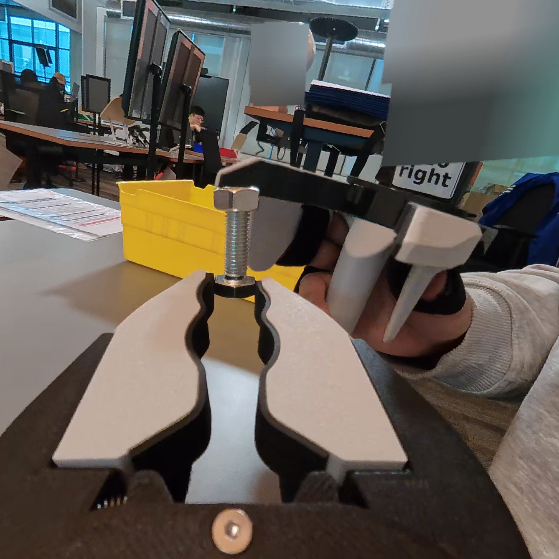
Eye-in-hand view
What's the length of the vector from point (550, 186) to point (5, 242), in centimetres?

263.2

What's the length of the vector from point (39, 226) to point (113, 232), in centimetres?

10.9

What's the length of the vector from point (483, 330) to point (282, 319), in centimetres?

25.3

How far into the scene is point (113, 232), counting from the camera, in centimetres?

55.2

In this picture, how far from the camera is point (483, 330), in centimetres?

29.3

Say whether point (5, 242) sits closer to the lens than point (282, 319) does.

no

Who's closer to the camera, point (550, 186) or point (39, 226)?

point (39, 226)

